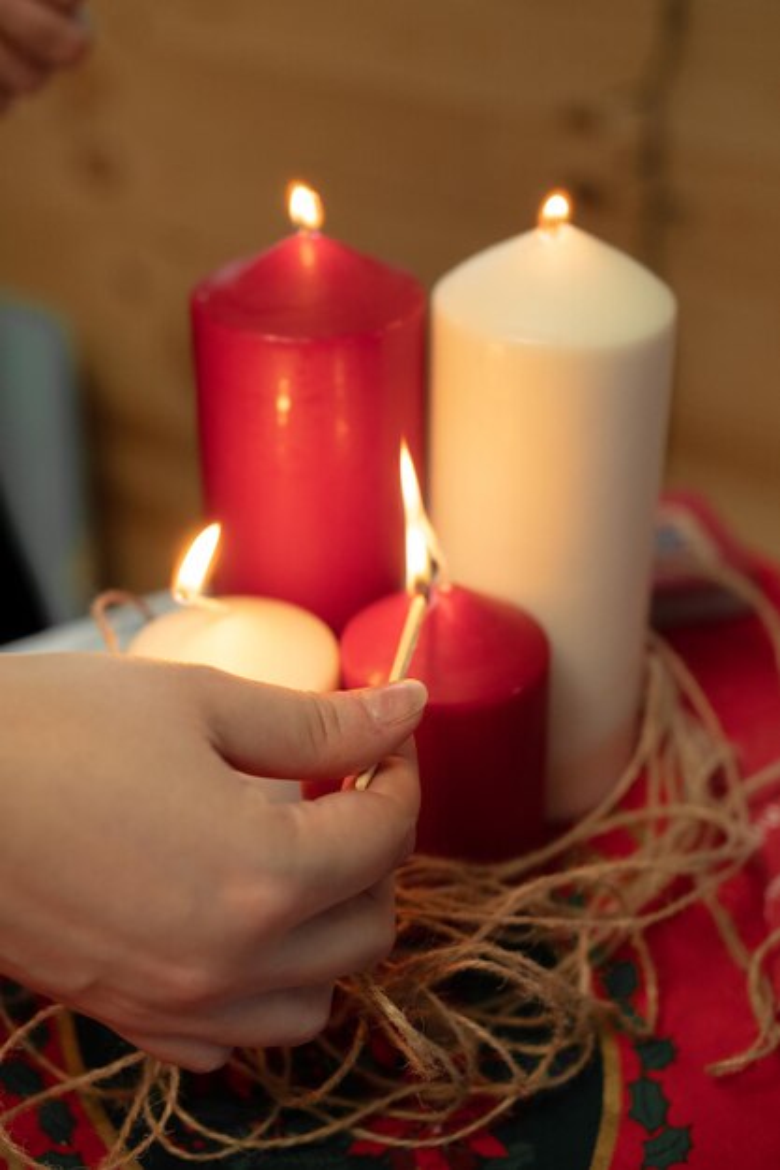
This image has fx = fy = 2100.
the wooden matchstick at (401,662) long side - 1.9 inches
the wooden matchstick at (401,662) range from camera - 18.6 inches
